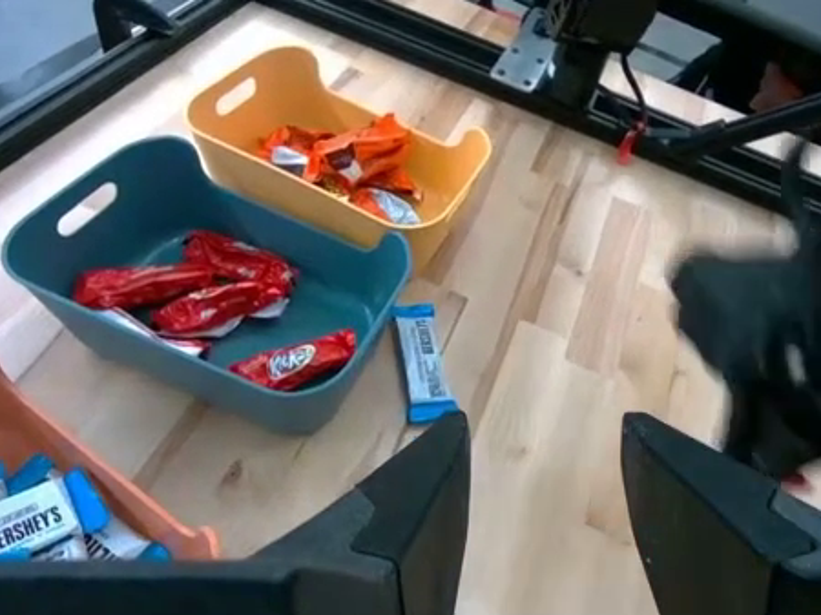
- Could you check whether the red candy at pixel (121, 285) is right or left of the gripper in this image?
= left
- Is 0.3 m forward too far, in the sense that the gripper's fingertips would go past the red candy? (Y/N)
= Y
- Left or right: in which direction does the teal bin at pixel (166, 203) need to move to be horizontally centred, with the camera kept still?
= right
